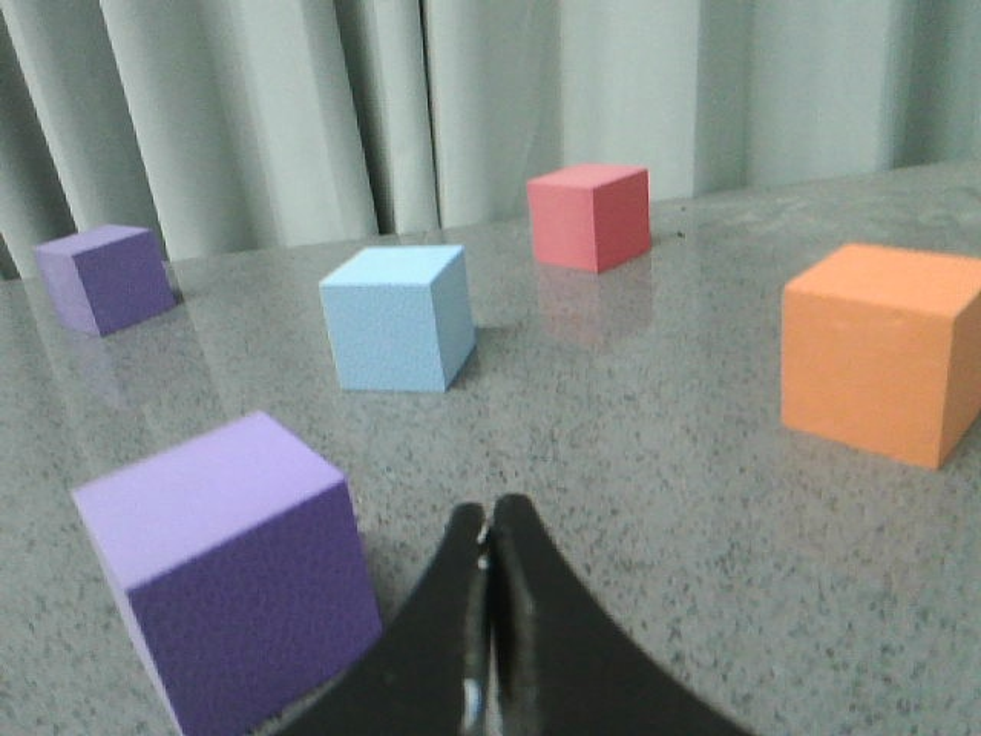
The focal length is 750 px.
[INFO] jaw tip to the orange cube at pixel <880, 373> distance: 0.218 metres
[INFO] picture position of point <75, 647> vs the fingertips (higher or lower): lower
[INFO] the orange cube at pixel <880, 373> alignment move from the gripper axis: 0.141 metres to the right, 0.035 metres down
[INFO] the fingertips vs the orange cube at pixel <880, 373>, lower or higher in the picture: lower
